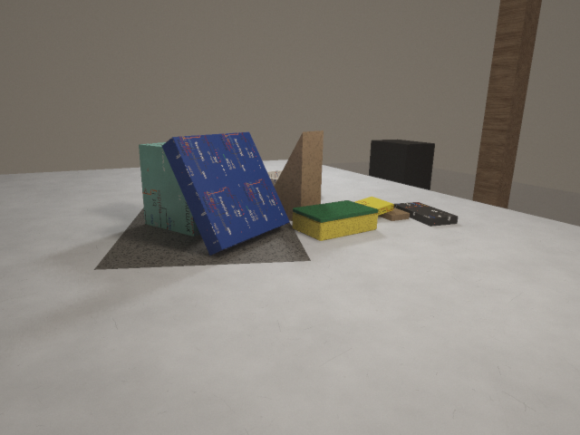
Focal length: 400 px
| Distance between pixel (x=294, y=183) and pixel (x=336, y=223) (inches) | 4.4 |
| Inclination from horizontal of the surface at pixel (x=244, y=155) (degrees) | 60 |
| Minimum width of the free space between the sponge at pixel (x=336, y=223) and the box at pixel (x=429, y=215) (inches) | 3.7 |
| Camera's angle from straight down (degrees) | 75 |
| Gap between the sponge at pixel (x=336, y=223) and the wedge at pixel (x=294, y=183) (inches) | 0.7 |
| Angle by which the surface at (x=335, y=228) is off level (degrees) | 90 |
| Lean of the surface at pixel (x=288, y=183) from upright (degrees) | 0 |
